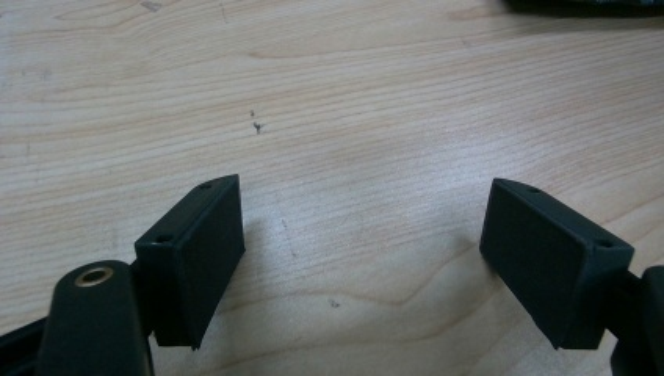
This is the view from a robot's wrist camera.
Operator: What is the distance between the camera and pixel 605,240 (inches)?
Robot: 2.5
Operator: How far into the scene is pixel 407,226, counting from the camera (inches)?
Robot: 4.2
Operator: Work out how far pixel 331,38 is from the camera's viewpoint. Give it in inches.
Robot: 5.7
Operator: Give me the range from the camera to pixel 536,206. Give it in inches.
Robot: 2.9
